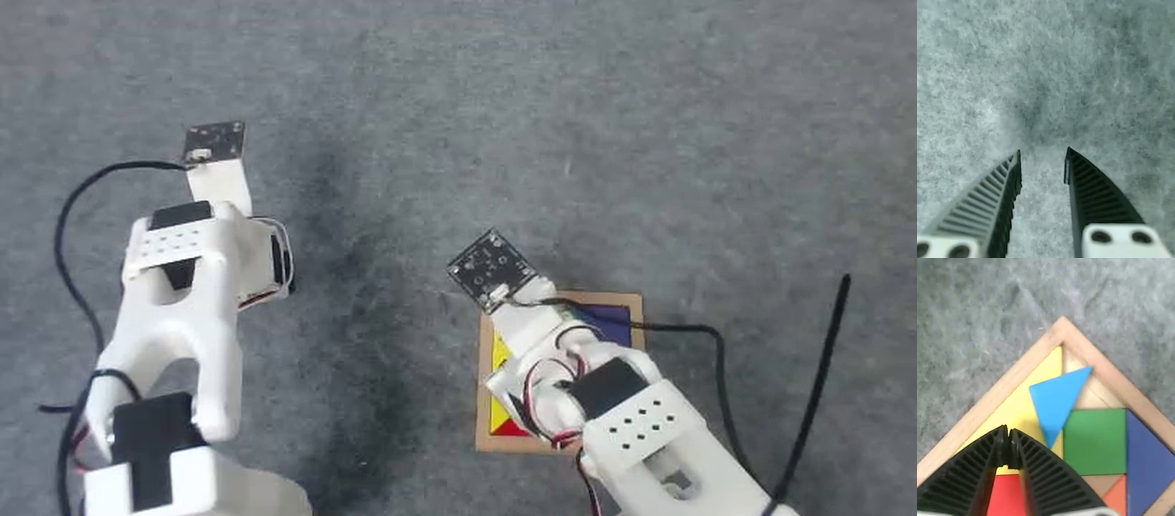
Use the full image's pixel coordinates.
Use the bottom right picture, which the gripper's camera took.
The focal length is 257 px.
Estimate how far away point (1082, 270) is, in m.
0.152
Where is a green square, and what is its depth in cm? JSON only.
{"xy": [1094, 440], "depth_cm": 14.7}
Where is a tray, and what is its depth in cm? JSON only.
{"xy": [989, 403], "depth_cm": 14.2}
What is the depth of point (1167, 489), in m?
0.150
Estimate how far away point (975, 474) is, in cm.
9.5
